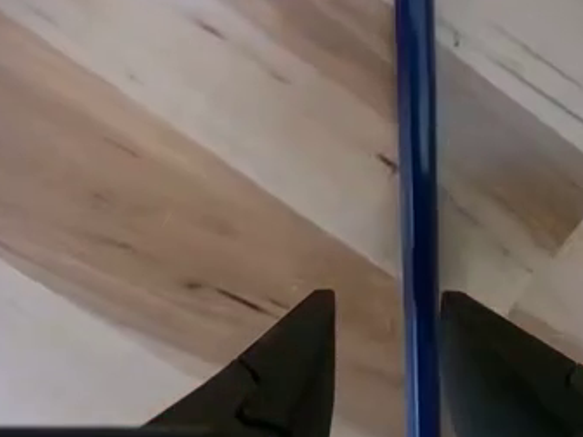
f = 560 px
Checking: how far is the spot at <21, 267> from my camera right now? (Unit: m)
Somewhere near 0.125 meters.
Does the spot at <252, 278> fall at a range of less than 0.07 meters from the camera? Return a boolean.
False
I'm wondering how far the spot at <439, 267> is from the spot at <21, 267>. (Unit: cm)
approx 8.9 centimeters
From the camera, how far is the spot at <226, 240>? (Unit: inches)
About 4.7 inches from the camera.
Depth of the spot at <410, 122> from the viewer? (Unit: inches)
Roughly 4.4 inches from the viewpoint.
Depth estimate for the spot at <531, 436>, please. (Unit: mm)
Depth: 65 millimeters.
